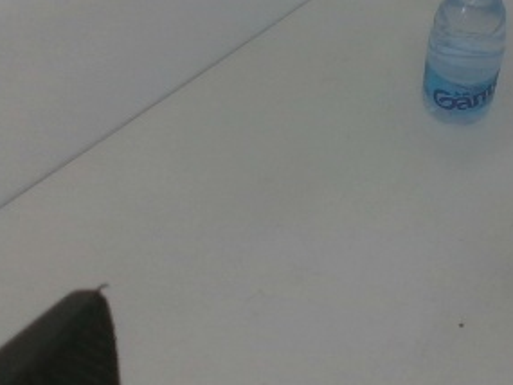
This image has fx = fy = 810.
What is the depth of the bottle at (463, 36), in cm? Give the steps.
Physical size ≈ 6.1 cm
Edge pixels: (430, 31), (504, 43)
Size in the image = √((504 - 430)² + (43 - 31)²) = 75 px
Depth = focal length × physical size / size in the image = 810 × 6.1 / 75 = 65.9 cm
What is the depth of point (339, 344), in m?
0.619
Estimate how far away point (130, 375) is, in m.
0.610
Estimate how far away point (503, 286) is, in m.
0.635
